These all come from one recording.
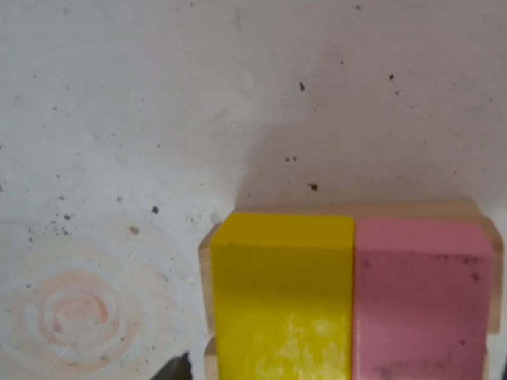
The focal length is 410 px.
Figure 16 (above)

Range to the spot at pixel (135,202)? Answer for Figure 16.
0.144m
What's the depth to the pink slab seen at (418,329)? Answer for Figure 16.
0.085m
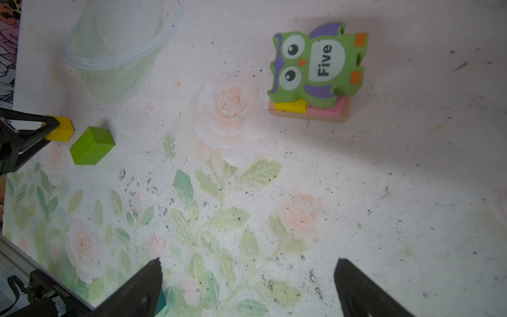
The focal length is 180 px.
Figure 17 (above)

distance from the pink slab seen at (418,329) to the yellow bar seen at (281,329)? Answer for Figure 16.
0.029m
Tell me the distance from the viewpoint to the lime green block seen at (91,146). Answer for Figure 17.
0.267m
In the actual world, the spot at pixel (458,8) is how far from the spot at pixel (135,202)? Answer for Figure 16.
0.113m
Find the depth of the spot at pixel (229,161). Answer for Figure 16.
0.132m
